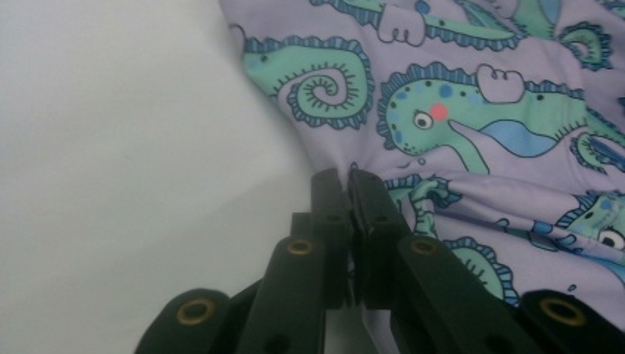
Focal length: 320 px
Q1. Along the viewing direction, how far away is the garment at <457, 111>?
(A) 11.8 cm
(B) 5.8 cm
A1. A

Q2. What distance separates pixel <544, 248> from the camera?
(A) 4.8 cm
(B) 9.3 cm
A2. B

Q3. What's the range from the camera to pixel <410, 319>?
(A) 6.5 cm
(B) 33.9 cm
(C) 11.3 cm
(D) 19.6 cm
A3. A

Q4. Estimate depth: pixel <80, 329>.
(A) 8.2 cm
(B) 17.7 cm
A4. A

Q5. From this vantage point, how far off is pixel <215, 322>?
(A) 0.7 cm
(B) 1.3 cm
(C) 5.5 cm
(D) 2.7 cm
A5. C

